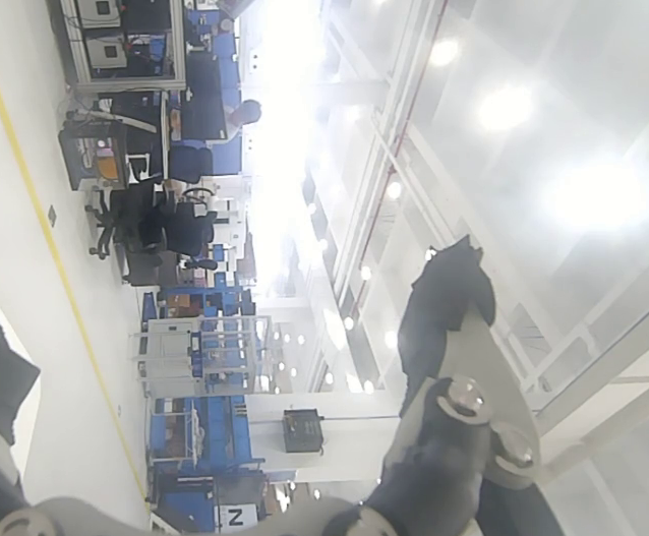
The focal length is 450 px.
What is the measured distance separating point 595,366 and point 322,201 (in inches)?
173.89

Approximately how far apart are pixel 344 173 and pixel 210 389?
14.096 feet

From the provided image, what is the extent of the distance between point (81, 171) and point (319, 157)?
17.634 feet

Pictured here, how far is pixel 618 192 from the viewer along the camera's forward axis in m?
5.291

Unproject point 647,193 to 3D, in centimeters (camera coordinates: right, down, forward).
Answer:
(282.4, -72.7, 509.2)

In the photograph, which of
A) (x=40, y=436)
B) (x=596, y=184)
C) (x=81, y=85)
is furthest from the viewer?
(x=596, y=184)

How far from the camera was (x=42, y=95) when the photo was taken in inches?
94.54

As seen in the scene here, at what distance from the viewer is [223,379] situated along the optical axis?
6584 mm

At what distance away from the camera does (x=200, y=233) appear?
4099 millimetres

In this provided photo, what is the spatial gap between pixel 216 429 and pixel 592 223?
5231 mm

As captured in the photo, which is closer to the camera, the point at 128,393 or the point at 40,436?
the point at 40,436

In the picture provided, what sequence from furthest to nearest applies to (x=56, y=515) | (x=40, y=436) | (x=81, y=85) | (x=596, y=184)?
(x=596, y=184)
(x=81, y=85)
(x=40, y=436)
(x=56, y=515)

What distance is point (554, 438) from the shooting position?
6.015 m

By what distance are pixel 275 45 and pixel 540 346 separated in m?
5.438

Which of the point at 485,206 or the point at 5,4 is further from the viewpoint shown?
the point at 485,206

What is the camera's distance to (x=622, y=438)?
5691mm

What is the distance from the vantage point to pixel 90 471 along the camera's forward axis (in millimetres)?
3387

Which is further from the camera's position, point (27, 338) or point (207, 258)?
point (207, 258)

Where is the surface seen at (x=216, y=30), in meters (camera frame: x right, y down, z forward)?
(-0.870, -1.904, 3.395)

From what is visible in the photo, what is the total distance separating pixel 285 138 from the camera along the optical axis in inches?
291.04

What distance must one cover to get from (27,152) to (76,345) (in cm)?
152.0

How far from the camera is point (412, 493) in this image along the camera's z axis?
0.075 meters

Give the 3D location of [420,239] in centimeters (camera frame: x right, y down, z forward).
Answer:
(132.3, -47.3, 754.1)
